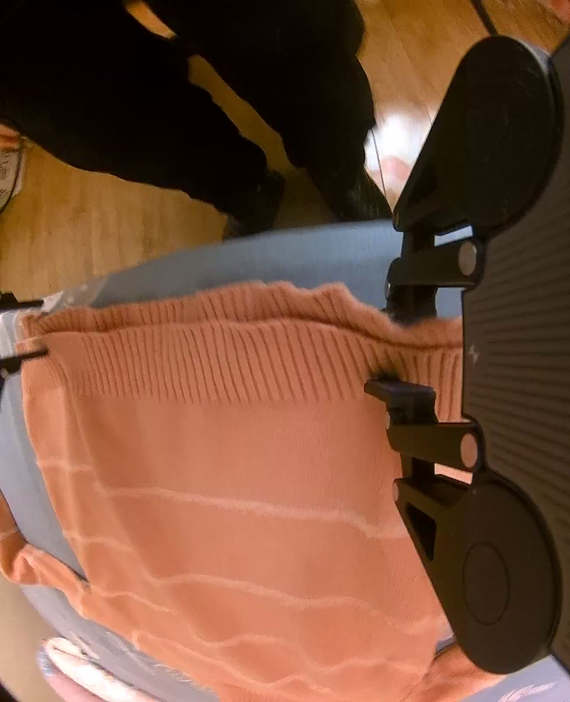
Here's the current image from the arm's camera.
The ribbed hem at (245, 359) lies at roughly 166 millimetres from the camera.
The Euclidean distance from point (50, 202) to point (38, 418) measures 1098 millimetres.
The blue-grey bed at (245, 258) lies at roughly 191 millimetres from the camera.
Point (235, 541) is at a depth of 198 millimetres.
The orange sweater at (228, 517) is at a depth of 195 millimetres.
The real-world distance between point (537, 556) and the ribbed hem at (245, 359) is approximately 149 millimetres.
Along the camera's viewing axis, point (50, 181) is 879 millimetres out.
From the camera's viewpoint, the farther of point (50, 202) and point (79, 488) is point (50, 202).
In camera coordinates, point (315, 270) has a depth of 180 millimetres.
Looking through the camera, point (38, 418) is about 264 millimetres away.
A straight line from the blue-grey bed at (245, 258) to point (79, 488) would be 275 millimetres long.
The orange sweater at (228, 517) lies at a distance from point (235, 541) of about 22 millimetres.
